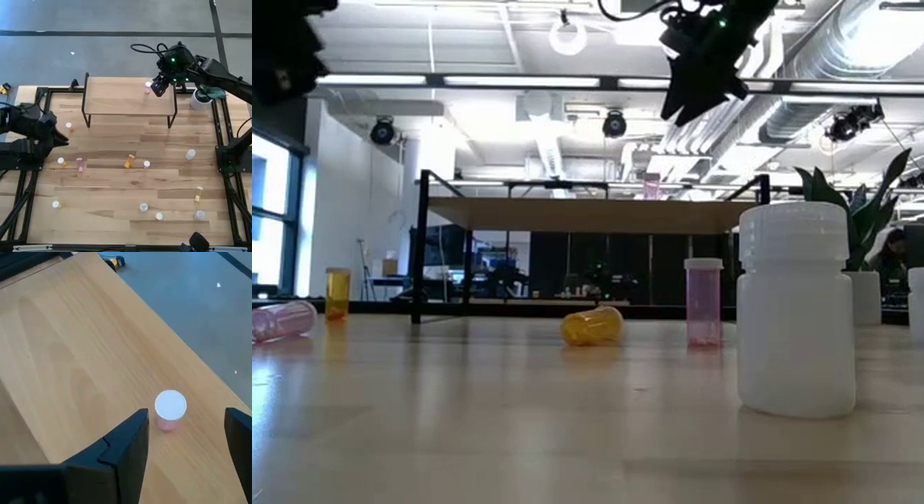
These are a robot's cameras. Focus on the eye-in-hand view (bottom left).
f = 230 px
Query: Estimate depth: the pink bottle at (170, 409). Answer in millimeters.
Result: Somewhere near 180 millimeters.
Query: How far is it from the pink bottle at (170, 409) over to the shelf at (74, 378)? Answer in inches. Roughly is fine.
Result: Close to 5 inches.
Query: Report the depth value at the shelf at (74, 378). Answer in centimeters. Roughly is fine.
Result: I'd say 27 centimeters.
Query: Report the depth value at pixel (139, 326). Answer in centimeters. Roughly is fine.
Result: Roughly 29 centimeters.
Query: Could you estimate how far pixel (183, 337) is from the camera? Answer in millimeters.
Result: Its depth is about 1415 millimeters.
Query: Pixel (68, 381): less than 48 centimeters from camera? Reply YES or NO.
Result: YES
